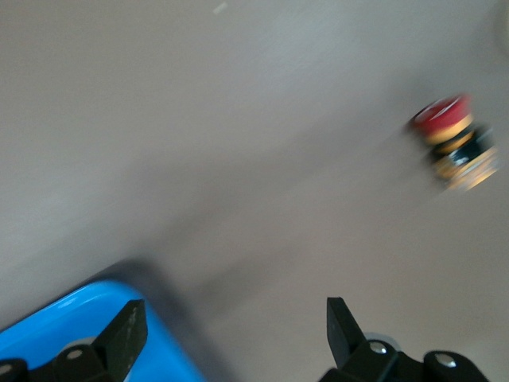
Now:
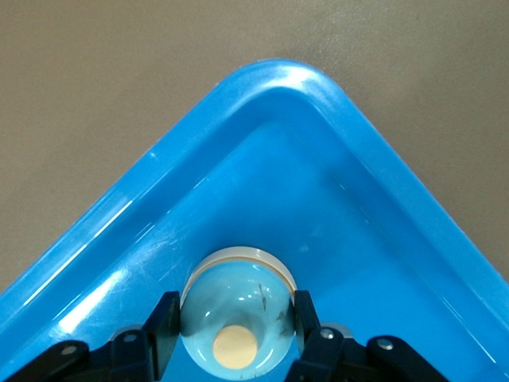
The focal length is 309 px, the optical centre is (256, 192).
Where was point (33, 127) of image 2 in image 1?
out of view
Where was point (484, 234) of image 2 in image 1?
[224, 359]
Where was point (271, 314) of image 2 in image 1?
out of view
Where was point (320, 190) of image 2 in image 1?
hidden
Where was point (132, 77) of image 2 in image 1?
[39, 252]
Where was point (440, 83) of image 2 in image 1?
[211, 286]
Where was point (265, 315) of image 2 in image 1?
out of view
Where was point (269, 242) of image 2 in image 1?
hidden
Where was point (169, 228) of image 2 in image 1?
[51, 332]
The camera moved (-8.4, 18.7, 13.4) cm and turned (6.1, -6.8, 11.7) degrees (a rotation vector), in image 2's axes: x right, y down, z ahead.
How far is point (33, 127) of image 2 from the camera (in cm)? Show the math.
Same point in image 1: out of view, so can't triangulate
Depth ≈ 17.0 cm
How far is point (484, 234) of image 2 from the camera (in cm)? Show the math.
Same point in image 1: (224, 359)
Lens distortion: small
Corrected for the turn = (224, 359) rotated by (-6.1, 6.8, -11.7) degrees = (300, 404)
Shift in x = 300 - 484 = -184 px
Pixels from centre = 300 - 256 = 44 px
Depth = (focal length × move right - pixels from centre × move ahead) / shift = (309 × (-8.4) - 44 × 13.4) / (-184) = (-2595.6 - 589.6) / (-184) = -3185.2 / (-184) = 17.3 cm
